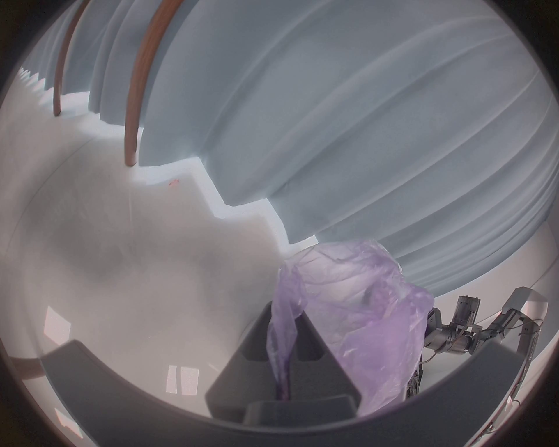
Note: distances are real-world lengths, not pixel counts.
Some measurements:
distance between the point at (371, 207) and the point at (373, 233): 7.7 centimetres
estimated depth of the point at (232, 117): 24.5 centimetres
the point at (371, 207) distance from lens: 38.9 centimetres
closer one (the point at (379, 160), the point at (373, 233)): The point at (379, 160)
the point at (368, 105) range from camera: 20.6 centimetres
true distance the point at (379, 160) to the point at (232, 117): 30.0 centimetres
